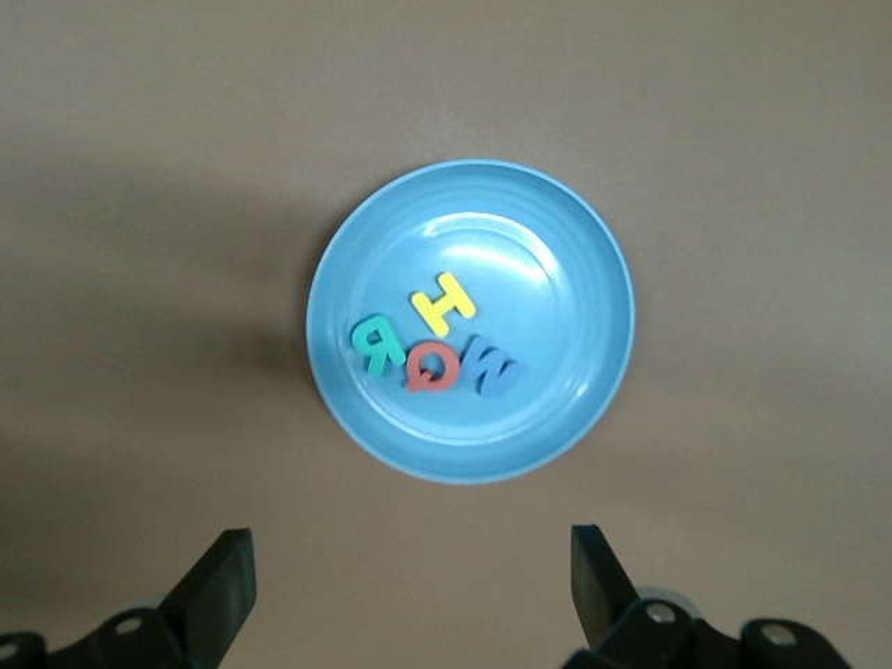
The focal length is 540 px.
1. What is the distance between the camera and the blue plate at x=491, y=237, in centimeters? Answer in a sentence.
Its depth is about 32.9 cm.
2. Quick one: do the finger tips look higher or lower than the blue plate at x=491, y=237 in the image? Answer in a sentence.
In the image, the finger tips appear lower than the blue plate at x=491, y=237.
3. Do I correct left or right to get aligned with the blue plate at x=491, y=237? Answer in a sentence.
I'm going with right.
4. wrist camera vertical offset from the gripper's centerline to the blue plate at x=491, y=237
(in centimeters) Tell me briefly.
Around 10.0 cm up, I think.
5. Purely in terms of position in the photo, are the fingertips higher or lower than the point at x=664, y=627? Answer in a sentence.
In the photo, the fingertips appear higher than the point at x=664, y=627.
